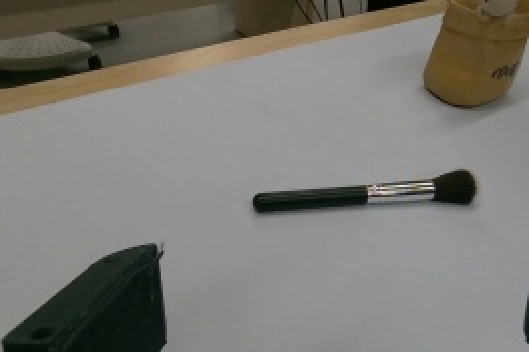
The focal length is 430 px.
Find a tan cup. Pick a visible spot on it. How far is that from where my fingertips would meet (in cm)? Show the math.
Where the fingertips would meet: pixel (337, 266), depth ≈ 11.4 cm
Tan cup: pixel (478, 54), depth ≈ 35.4 cm
Forward = object depth − fingertip depth = 35.4 − 11.4 = 24.0 cm
Right of the fingertips ≈ 13.7 cm
Down from the fingertips ≈ -15.9 cm
Distance = √(forward² + right² + down²) = √(24.0² + 13.7² + (-15.9)²) = 31.9 cm
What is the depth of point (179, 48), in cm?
188.6
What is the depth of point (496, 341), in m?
0.217
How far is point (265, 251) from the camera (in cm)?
25.5
